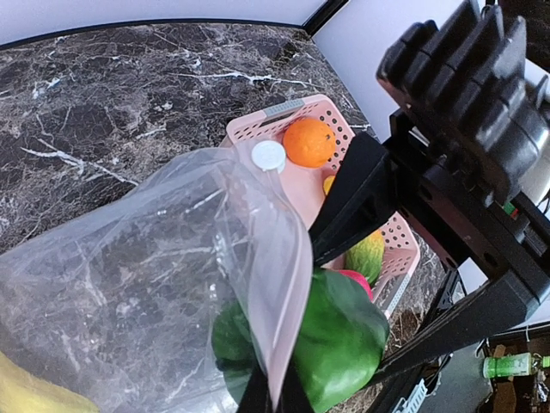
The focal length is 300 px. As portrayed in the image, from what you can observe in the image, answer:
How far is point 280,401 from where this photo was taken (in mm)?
67

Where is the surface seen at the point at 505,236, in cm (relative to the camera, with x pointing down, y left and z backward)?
(1.0, -8.8, -8.4)

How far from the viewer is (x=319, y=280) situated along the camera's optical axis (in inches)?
4.71

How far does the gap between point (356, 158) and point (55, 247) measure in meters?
0.277

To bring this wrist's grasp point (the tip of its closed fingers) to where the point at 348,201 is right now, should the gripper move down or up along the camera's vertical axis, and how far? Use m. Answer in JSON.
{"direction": "up", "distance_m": 0.057}

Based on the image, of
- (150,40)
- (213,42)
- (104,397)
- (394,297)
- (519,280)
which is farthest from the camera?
(213,42)

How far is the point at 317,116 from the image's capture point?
1.449 feet

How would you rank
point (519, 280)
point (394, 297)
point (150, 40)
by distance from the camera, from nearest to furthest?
point (519, 280)
point (394, 297)
point (150, 40)

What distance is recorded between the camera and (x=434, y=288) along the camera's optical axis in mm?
572

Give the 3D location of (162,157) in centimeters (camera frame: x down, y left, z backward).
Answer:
(-6.1, 12.5, -33.4)

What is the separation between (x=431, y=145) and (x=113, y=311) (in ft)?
0.952

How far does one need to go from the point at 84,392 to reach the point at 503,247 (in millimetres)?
325

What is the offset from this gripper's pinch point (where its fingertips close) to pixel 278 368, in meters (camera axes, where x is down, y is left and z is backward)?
(-0.010, -0.001, 0.019)

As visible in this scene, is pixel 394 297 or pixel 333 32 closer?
pixel 394 297

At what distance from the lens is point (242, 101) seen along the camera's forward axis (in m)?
0.437

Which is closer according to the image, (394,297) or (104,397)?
(104,397)

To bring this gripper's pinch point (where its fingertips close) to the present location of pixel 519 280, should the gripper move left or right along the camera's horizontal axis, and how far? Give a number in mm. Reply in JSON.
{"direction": "right", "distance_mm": 88}

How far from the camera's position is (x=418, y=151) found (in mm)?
123

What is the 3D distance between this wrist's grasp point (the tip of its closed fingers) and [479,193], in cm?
10.0

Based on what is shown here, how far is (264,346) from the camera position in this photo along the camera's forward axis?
0.080 m

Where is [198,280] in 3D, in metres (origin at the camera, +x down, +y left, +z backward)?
(0.077, 0.074, -0.304)

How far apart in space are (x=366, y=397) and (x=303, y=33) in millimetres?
766

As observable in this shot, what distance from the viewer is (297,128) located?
15.96 inches

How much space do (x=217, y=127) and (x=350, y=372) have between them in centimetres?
35.9

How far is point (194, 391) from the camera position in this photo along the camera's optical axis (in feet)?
0.841

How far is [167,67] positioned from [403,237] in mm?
443

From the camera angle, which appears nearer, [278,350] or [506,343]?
[278,350]
